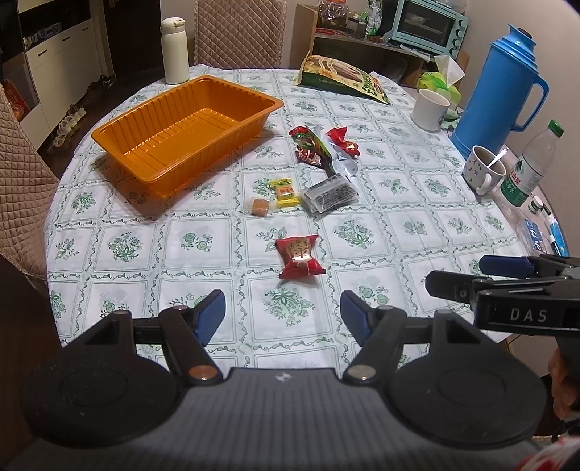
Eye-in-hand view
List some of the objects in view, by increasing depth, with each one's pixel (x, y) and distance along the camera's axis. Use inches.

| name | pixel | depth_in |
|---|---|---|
| red snack packet | [298, 261] | 11.2 |
| small brown candy | [260, 207] | 13.7 |
| clear gray snack packet | [336, 191] | 14.4 |
| yellow snack packet | [286, 196] | 14.5 |
| white mug | [481, 179] | 16.0 |
| red snack packet | [337, 135] | 17.5 |
| orange plastic tray | [174, 136] | 17.8 |
| white mug | [430, 108] | 20.2 |
| white thermos bottle | [174, 44] | 20.4 |
| green snack bag | [319, 72] | 23.3 |
| beige quilted chair | [228, 34] | 39.9 |

